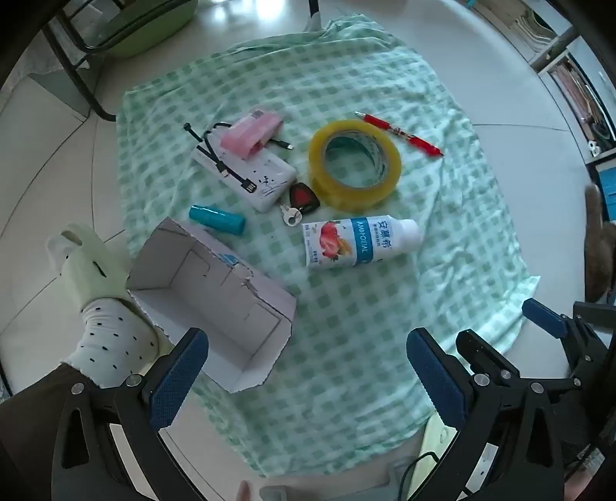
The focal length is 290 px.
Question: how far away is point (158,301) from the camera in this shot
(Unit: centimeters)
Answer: Estimated at 24.6cm.

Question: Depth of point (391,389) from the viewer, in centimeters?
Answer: 30.7cm from the camera.

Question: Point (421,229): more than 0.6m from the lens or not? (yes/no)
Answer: no

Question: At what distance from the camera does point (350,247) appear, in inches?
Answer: Estimated at 10.2in.

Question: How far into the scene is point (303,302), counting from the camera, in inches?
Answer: Roughly 12.1in.

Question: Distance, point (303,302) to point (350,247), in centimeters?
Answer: Around 9.7cm, point to point.

